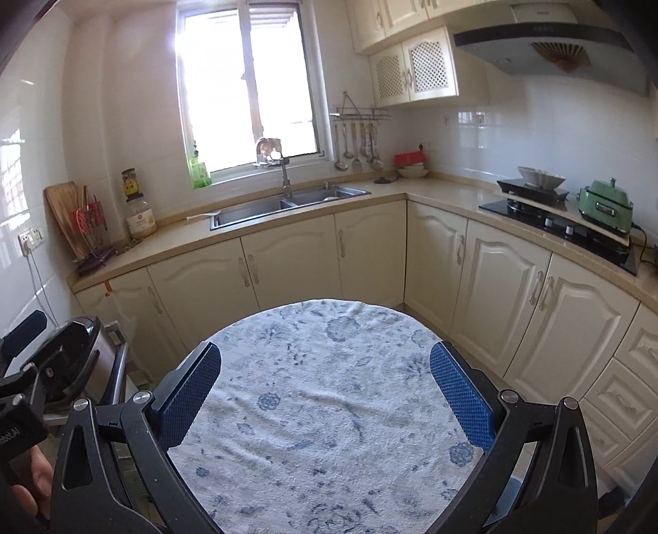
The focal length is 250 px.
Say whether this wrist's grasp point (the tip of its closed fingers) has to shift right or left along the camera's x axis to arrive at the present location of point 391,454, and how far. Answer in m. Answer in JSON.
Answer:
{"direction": "right", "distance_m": 0.092}

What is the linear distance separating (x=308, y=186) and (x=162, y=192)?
2.993 ft

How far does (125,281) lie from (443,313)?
154.7cm

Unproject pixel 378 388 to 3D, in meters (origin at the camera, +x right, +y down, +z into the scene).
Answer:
(0.090, 0.194, 0.378)

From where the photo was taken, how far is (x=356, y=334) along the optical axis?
1.640 feet

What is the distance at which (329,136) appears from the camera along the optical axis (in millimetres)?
1534

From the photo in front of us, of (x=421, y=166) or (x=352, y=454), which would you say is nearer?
(x=352, y=454)

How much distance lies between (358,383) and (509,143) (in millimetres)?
1482

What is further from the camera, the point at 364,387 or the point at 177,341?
the point at 177,341

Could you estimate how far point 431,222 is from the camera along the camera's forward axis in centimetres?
114.2

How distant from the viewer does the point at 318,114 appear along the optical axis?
152.0 cm

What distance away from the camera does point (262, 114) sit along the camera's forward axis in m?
1.399

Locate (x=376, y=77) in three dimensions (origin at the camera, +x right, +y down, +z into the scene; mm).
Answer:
(380, -1380, 1407)

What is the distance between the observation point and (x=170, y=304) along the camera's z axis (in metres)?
0.973

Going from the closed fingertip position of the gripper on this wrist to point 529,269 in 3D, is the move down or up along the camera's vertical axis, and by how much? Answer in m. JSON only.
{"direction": "up", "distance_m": 0.038}

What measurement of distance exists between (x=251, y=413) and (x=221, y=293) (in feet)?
2.587

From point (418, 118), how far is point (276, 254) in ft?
4.881

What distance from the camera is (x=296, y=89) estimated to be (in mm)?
1416

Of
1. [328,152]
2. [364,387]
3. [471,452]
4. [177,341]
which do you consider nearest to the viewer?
[471,452]

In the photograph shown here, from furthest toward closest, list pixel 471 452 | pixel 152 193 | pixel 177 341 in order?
1. pixel 152 193
2. pixel 177 341
3. pixel 471 452

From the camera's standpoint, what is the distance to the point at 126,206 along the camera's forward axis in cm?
106.8

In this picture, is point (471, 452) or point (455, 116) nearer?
point (471, 452)

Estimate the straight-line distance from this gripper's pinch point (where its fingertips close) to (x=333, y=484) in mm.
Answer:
266

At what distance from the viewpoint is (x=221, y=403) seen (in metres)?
0.371

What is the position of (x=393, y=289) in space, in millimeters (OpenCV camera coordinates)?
(420, 117, 1470)

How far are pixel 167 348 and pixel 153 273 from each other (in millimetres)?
401

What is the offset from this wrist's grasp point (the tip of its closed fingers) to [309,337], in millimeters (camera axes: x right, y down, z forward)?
(-29, 103, 379)
